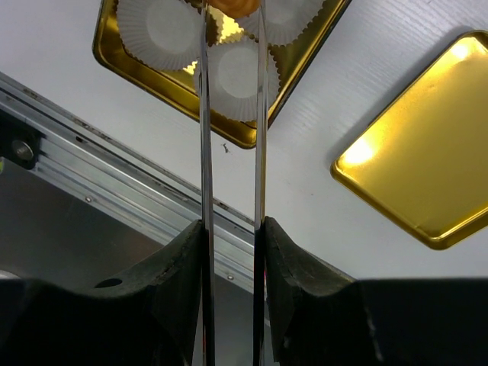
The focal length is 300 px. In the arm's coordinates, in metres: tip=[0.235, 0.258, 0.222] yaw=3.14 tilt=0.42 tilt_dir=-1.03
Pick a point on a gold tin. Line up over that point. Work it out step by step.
Gold tin: at (171, 87)
Where the gripper would land: (283, 113)
Offset right in the image: about -0.110 m
Offset up in the image: about 0.029 m
Image right, in the arm's axes = (cos(yaw), sin(yaw)) = (cos(3.14), sin(3.14)) = (-1.000, 0.002)
Image up, in the arm's axes = (-sin(yaw), cos(yaw)) = (-0.002, -1.000)
Move = offset right * image right + offset up * image up = -0.110 * (-1.000, 0.002) + 0.029 * (-0.002, -1.000) = (0.110, -0.029) m
Goal = tip + move = (0.235, 0.258) + (0.110, -0.029) = (0.345, 0.229) m
Distance to move = sqrt(0.110^2 + (-0.029)^2) = 0.114 m
Already lined up (within 0.02 m)? 0.114 >= 0.02, so no
